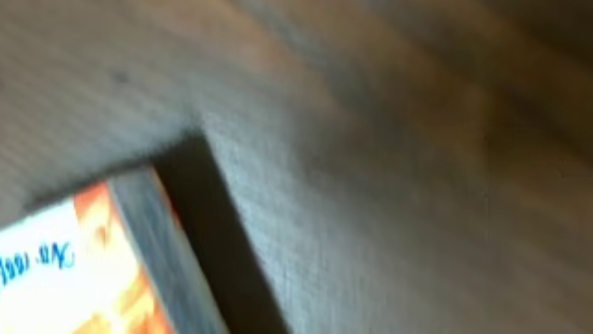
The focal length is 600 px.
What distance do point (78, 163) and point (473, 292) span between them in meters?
0.102

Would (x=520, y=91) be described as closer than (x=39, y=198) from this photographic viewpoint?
Yes

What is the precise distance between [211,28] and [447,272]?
78 mm

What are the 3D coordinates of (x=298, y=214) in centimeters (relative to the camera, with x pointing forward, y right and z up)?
(14.5, 0.0, -1.2)

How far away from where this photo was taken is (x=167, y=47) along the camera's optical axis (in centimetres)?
14.4

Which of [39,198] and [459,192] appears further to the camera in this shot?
[39,198]

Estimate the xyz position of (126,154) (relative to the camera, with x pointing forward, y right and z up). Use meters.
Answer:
(0.150, -0.044, 0.003)

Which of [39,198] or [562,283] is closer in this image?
[562,283]

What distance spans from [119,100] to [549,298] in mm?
109

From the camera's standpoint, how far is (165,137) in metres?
0.148

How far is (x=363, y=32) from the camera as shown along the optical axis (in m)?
0.135

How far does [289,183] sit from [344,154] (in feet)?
0.049

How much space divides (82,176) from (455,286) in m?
0.096

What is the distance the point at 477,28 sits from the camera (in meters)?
0.131

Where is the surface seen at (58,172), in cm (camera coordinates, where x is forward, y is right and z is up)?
(15.5, -6.5, -0.1)

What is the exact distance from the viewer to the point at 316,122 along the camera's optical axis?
0.461ft

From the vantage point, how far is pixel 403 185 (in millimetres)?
139

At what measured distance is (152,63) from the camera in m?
0.145

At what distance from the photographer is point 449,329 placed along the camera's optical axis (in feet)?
0.470

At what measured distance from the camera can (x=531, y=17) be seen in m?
0.129

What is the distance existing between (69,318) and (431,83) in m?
0.095
